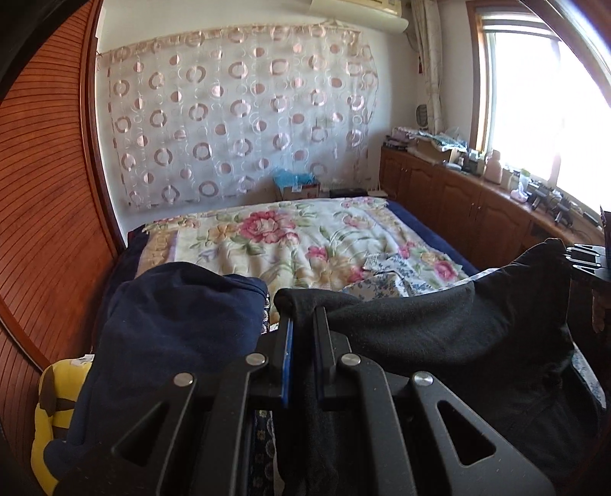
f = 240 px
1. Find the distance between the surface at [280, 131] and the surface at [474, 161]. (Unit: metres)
~1.54 m
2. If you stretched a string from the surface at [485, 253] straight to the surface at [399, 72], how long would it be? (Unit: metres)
~1.76 m
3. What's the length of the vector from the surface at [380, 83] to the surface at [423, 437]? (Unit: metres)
~2.31 m
